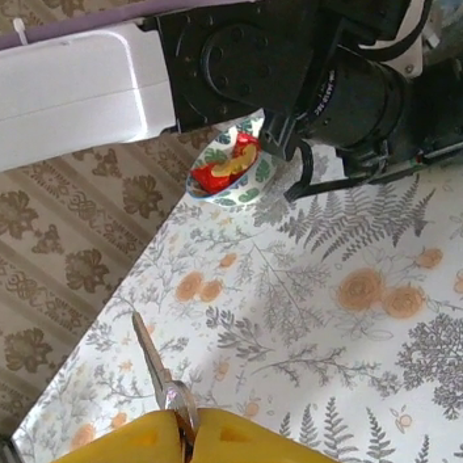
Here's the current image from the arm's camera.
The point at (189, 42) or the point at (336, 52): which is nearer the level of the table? the point at (336, 52)
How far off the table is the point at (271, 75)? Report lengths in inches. approximately 8.4 inches
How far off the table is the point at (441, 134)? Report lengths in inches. approximately 3.2 inches
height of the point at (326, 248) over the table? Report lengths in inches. approximately 0.0 inches
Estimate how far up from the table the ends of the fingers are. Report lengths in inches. approximately 9.8 inches
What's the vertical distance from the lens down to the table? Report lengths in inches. approximately 12.4 inches
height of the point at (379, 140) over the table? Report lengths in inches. approximately 4.6 inches
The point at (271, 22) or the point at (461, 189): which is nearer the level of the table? the point at (461, 189)
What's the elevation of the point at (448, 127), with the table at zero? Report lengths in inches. approximately 3.3 inches
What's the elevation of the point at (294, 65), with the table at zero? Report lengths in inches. approximately 8.2 inches
